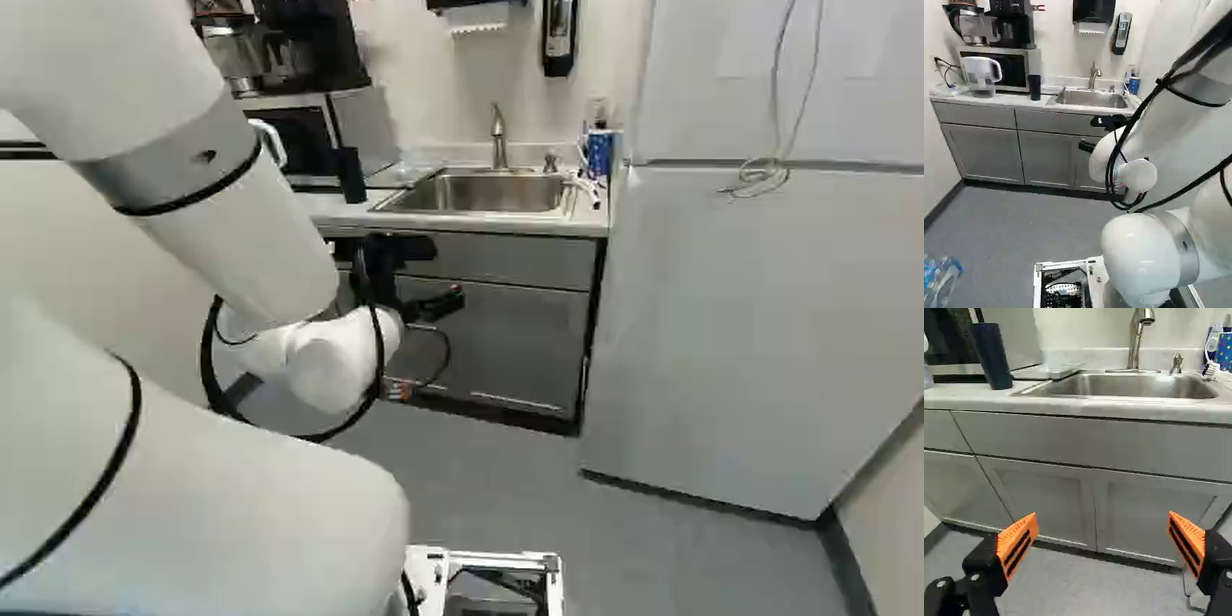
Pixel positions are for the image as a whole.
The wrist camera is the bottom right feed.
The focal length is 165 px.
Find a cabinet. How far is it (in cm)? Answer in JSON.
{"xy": [1039, 495], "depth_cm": 69.2}
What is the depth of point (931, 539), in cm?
102.3
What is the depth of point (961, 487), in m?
0.773
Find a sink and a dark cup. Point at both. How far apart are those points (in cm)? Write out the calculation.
Sink: pixel (1128, 385), depth ≈ 77.5 cm
Dark cup: pixel (991, 356), depth ≈ 47.4 cm
Offset in the image plane ≈ 46.1 cm
Depth offset = 77.5 - 47.4 = 30.1 cm
Distance = √(offset in the image plane² + depth offset²) = √(46.1² + 30.1²) = 55.1 cm
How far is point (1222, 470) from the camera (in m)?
0.451
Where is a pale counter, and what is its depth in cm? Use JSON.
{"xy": [949, 401], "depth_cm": 48.5}
